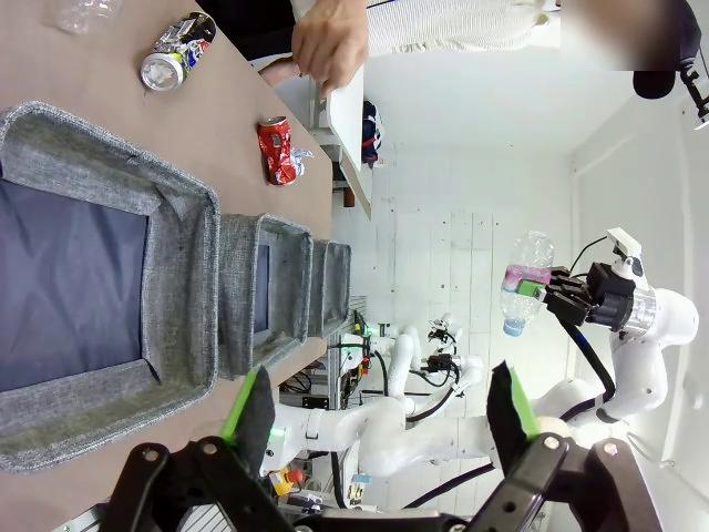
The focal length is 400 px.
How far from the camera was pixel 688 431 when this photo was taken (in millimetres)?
1502

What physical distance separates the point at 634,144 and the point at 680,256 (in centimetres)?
86.0

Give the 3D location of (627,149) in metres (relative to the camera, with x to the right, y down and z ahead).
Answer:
(1.812, -0.823, 2.182)

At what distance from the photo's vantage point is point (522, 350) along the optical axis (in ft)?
10.77

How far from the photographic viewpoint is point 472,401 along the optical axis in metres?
3.26

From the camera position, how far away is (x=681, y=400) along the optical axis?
1.61m

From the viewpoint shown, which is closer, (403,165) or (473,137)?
(473,137)

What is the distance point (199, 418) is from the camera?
1.647 ft

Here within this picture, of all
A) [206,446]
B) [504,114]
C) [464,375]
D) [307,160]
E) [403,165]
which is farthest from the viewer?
[403,165]

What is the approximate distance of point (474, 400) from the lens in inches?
128.13

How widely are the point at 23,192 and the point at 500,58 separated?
2.39 metres

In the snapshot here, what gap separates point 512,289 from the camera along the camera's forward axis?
0.54m

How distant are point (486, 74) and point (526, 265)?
215.4 cm

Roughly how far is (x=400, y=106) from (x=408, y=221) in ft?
3.42

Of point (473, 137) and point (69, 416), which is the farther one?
point (473, 137)

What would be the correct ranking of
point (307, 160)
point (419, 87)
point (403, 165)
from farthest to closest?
point (403, 165), point (419, 87), point (307, 160)

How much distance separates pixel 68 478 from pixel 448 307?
3.30m

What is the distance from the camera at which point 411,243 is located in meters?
3.47

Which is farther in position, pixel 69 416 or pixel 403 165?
pixel 403 165

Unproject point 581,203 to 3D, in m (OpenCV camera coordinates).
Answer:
(1.918, -0.587, 3.056)

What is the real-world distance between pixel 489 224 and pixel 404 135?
41.84 inches

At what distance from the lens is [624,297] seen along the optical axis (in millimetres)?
488

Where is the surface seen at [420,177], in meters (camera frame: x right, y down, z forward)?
(0.556, -0.832, 3.476)
